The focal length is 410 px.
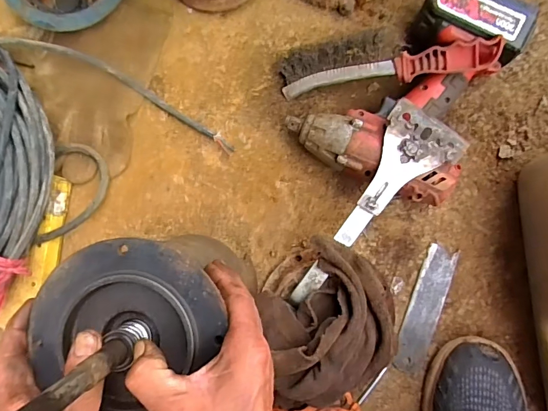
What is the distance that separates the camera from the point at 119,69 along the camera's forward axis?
0.486 m

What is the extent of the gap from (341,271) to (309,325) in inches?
2.49

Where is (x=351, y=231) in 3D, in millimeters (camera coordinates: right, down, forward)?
(81, 27, 425)

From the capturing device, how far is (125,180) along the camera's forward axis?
19.64 inches

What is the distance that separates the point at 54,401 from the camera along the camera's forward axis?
0.199 m

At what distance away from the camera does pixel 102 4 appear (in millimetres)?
462

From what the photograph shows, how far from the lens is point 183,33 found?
0.497 meters

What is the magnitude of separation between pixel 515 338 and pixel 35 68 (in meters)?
0.656

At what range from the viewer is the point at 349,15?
0.491m

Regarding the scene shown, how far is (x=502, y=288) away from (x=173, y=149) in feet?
1.378

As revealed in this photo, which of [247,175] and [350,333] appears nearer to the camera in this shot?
[350,333]

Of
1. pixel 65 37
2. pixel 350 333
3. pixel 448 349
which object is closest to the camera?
pixel 350 333

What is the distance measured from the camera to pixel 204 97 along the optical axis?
1.634 ft

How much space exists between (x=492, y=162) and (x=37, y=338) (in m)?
0.487

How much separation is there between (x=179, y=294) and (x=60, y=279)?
90mm

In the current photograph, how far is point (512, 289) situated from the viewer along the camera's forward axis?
47.4cm

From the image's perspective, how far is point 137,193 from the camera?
49.8 centimetres

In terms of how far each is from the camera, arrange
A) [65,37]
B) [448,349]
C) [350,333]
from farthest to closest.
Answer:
[65,37]
[448,349]
[350,333]

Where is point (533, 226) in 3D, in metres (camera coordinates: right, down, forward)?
(0.276, 0.022, 0.435)

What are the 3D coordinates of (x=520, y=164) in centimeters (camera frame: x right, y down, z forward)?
(28.4, -4.7, 47.1)

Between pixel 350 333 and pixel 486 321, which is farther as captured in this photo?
pixel 486 321

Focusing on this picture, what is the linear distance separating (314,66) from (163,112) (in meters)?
0.188
